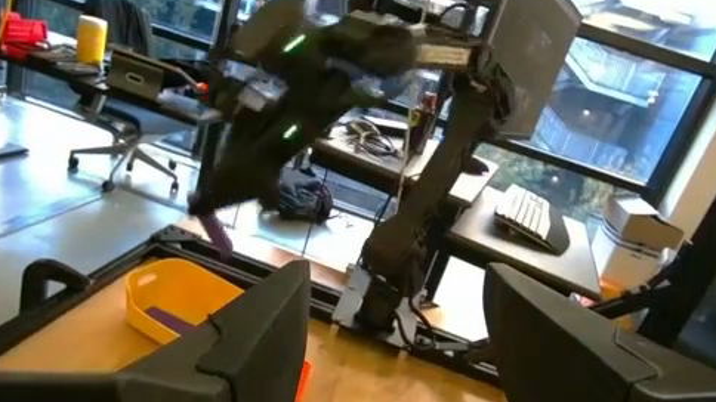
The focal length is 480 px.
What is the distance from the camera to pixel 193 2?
3.434m

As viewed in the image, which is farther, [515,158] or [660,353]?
[515,158]

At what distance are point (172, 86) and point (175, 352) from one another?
214.3cm

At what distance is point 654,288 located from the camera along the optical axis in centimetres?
62.0

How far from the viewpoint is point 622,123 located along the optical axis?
320.7 centimetres

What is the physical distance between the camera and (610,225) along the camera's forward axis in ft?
10.333

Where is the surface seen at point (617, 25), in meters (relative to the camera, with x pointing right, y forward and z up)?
(1.668, 3.058, 1.127)

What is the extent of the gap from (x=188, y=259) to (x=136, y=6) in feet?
9.777

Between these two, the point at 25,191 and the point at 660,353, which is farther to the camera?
the point at 25,191

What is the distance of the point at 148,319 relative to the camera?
1.846ft

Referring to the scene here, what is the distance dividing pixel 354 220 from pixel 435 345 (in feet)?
8.862

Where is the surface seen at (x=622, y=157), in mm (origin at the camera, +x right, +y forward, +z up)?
(1803, 3258, 298)

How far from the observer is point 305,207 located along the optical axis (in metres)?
3.148

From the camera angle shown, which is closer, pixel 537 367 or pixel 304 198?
pixel 537 367

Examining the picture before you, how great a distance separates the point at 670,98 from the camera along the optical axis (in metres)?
3.115

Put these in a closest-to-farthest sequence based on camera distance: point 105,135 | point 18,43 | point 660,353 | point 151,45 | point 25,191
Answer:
point 660,353
point 18,43
point 25,191
point 151,45
point 105,135

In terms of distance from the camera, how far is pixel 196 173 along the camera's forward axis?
3.464m

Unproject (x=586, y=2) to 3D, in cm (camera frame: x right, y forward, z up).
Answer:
(146.6, 305.3, 127.7)

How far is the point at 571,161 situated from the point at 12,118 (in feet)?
13.359

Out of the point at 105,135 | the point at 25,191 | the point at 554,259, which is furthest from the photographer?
the point at 105,135

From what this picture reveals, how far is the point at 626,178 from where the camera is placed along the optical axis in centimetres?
327.7

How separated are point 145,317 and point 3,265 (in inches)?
75.40

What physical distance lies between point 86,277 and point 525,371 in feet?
2.142
